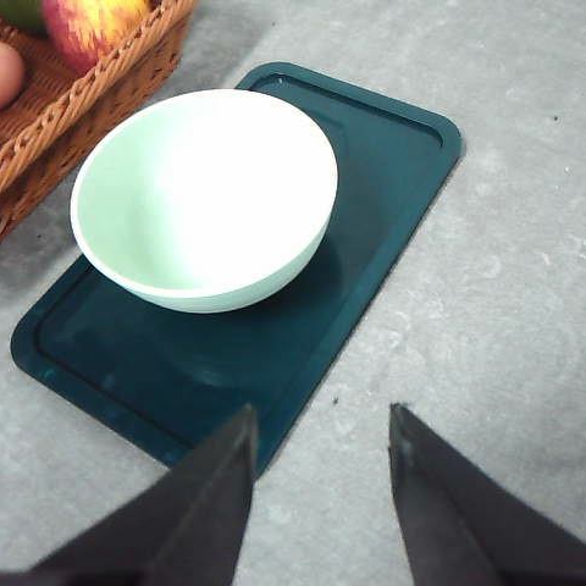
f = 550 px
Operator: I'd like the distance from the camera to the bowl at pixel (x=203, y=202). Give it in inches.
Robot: Approx. 12.8 inches
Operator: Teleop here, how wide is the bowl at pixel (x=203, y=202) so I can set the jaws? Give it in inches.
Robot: Approx. 5.0 inches
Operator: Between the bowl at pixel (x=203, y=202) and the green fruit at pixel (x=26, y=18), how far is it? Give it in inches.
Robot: Approx. 8.3 inches
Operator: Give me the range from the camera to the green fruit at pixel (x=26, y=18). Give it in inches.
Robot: Approx. 15.5 inches
